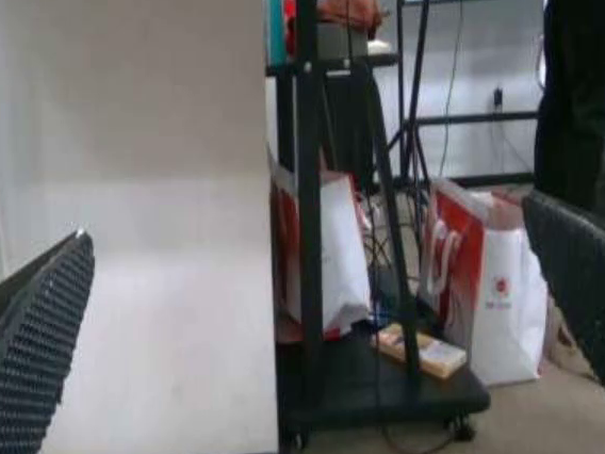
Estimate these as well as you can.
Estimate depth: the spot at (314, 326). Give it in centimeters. 102.6
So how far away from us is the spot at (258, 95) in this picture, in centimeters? 81.8
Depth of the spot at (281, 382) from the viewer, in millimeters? 1075
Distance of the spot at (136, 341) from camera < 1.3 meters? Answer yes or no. yes
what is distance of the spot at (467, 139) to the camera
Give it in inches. 117.9
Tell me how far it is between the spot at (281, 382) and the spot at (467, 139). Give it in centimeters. 223.9
